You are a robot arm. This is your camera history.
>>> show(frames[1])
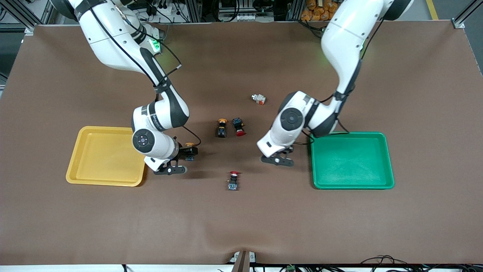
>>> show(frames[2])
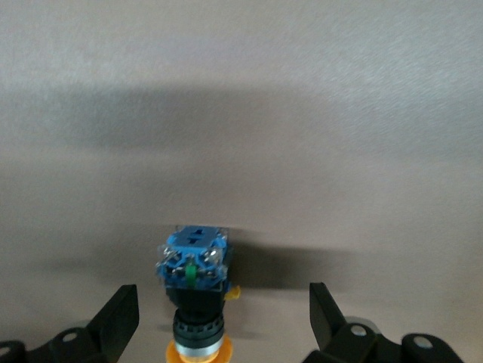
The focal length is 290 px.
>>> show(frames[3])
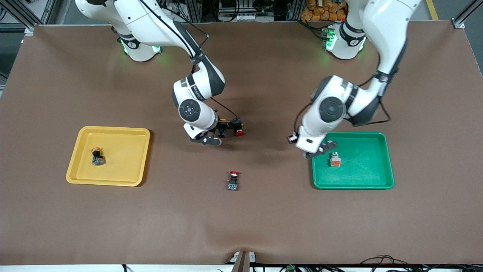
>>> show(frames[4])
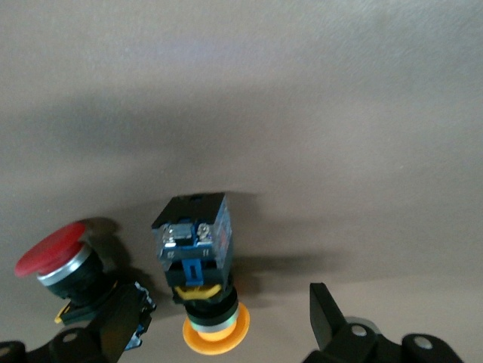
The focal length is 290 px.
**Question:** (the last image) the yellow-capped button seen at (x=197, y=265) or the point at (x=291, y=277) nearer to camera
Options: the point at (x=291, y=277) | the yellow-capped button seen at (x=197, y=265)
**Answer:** the yellow-capped button seen at (x=197, y=265)

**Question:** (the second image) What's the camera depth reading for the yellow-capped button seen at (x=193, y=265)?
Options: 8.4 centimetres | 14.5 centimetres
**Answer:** 14.5 centimetres

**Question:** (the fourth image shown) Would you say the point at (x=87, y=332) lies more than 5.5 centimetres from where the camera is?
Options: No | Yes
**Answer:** Yes

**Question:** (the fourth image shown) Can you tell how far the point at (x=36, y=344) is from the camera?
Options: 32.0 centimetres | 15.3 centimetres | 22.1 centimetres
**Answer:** 22.1 centimetres

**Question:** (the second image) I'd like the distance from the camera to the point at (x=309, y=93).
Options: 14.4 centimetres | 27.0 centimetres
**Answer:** 14.4 centimetres

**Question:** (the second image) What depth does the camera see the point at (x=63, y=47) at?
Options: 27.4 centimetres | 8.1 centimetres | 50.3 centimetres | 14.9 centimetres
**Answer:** 14.9 centimetres

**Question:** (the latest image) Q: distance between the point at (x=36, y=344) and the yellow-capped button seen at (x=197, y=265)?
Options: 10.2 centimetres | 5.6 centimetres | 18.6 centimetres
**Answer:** 18.6 centimetres

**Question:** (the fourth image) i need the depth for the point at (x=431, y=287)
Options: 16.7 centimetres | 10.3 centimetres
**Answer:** 16.7 centimetres

